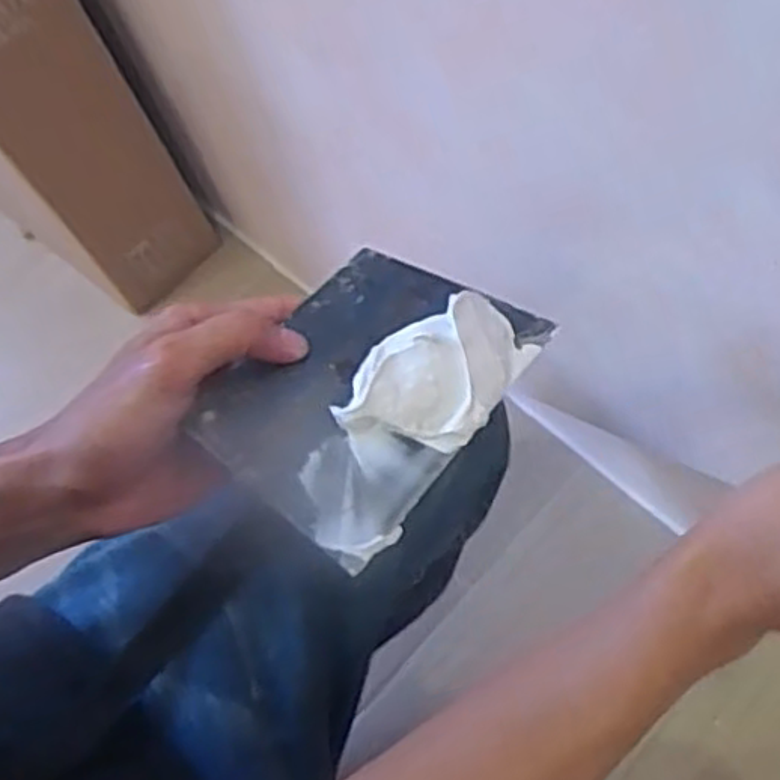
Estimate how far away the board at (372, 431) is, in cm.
38.3
